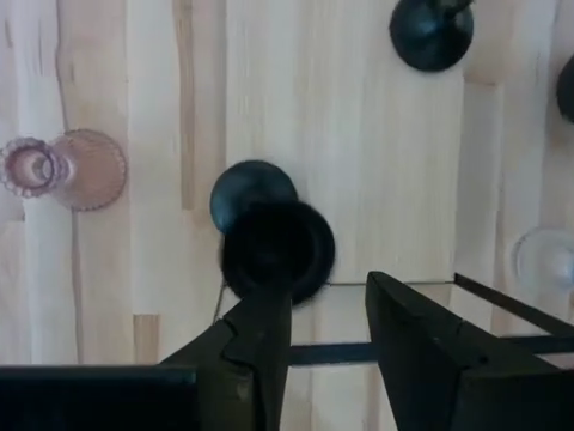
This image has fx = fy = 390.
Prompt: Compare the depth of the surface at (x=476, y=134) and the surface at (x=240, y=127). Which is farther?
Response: That's the surface at (x=476, y=134).

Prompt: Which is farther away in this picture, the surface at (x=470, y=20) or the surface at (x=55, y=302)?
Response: The surface at (x=55, y=302) is farther.

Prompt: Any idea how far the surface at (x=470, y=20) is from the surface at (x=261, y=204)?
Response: It comes to 233 mm.

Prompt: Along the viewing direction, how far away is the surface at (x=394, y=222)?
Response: The surface at (x=394, y=222) sits about 347 mm away.

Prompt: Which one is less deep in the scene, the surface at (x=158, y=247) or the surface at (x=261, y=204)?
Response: That's the surface at (x=261, y=204).

